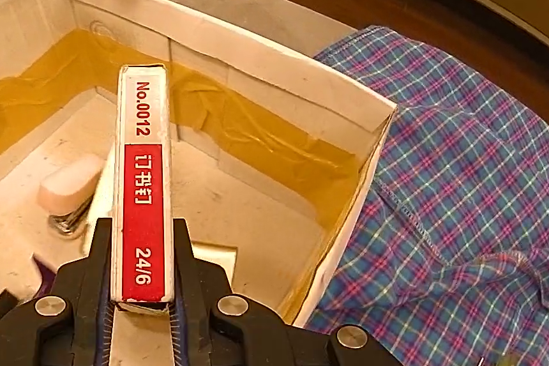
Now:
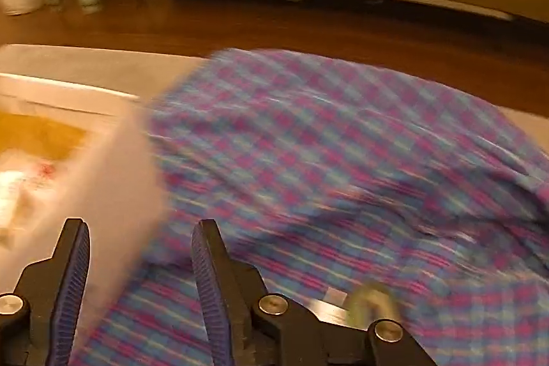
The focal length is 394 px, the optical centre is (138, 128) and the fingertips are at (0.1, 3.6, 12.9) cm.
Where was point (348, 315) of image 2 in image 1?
out of view
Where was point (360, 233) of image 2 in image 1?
[503, 297]
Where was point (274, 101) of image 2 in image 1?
[441, 115]
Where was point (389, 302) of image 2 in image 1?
out of view
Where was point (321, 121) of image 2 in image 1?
[484, 155]
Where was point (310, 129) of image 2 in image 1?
[472, 161]
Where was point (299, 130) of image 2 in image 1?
[462, 159]
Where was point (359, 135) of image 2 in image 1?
[514, 184]
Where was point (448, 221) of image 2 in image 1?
out of view
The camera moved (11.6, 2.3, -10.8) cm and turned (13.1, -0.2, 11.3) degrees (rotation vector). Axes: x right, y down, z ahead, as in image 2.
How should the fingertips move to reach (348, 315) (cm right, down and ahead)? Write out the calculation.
Match in image 1: out of view, so can't triangulate
Depth by eye ≈ 19.6 cm
Right of the camera ≈ 12.8 cm
Down from the camera ≈ 11.4 cm
Offset = (right, down, depth) - fingertips = (12.8, 11.4, 19.6) - (0.1, 3.6, 12.9) = (12.7, 7.8, 6.7) cm
Between the fingers? no
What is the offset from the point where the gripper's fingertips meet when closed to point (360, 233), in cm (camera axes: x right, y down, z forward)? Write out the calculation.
Match in image 1: (503, 297)
Lens distortion: too large to triangulate
Depth by eye ≈ 25.1 cm
Right of the camera ≈ 16.5 cm
Down from the camera ≈ 7.8 cm
Offset = (right, down, depth) - fingertips = (16.5, 7.8, 25.1) - (0.1, 3.6, 12.9) = (16.4, 4.2, 12.2) cm
Between the fingers? no
